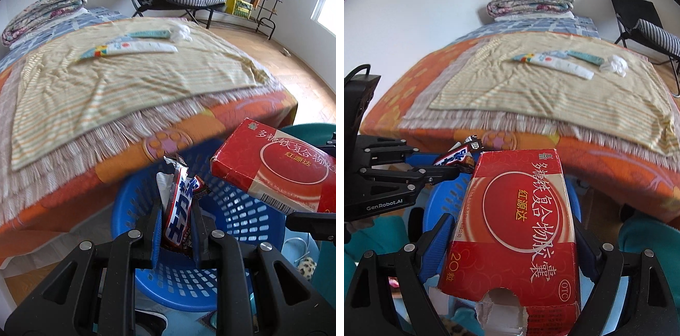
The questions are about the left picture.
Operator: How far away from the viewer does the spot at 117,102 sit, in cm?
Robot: 18.1 cm
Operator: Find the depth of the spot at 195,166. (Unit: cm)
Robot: 29.4 cm
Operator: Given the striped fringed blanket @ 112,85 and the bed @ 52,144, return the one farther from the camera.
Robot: the striped fringed blanket
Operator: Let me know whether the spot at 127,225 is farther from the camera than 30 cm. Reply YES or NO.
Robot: NO
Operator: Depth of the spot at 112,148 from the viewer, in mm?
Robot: 161 mm
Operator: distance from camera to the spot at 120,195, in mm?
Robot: 191 mm
